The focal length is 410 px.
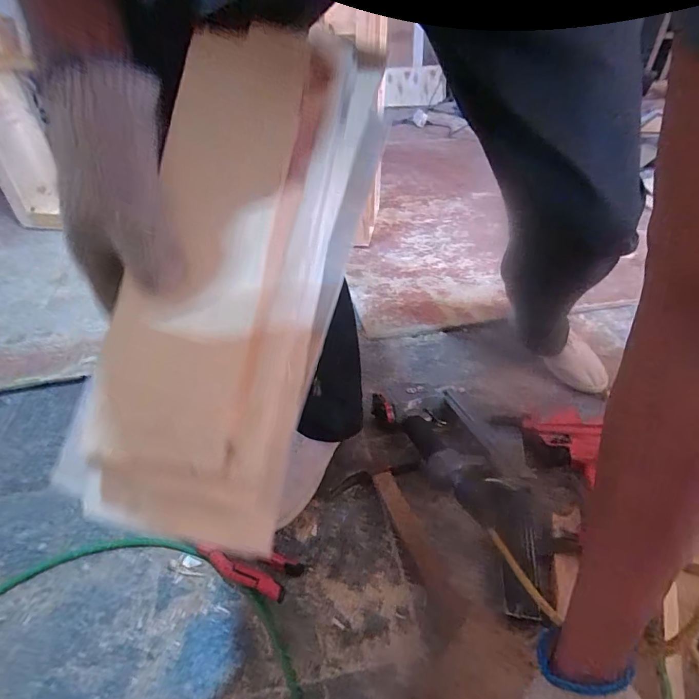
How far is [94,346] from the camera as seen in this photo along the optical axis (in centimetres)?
80.6

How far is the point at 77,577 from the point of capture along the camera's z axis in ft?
1.692

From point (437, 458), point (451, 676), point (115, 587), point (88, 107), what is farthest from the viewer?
point (437, 458)

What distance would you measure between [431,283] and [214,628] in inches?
32.81

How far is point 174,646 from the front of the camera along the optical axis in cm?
46.1

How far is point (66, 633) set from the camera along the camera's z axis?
471 mm

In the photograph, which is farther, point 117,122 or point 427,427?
point 427,427

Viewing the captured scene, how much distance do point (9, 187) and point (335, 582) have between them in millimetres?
1207

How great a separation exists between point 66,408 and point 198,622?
0.451 m

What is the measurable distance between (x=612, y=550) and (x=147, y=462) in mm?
301

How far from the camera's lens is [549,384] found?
0.779m

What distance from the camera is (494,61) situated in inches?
16.15

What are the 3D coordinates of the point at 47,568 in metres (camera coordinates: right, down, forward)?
(-0.388, 0.281, 0.527)

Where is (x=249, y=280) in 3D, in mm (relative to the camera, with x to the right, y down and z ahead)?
(-59, -41, 244)

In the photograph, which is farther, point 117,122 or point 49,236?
point 49,236

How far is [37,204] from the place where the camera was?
43.66 inches

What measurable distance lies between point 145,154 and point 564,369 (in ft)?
2.526

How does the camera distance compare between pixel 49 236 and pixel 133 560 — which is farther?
pixel 49 236

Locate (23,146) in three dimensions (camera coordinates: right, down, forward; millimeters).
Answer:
(-833, -518, 1048)

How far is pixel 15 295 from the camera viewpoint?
923 mm

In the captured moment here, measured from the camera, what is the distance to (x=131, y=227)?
0.757 ft

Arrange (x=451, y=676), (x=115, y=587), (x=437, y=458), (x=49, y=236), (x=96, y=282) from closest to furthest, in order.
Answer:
1. (x=96, y=282)
2. (x=451, y=676)
3. (x=115, y=587)
4. (x=437, y=458)
5. (x=49, y=236)

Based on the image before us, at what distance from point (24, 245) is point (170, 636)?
108.0 cm
